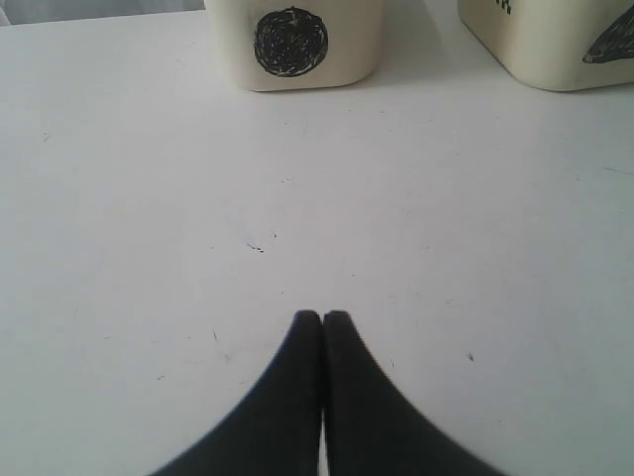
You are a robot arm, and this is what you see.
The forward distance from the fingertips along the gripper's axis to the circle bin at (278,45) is 14 in.
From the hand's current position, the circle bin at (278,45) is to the left.
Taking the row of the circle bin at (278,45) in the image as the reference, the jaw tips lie below it.
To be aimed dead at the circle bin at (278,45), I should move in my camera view up.
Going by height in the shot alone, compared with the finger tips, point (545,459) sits lower.
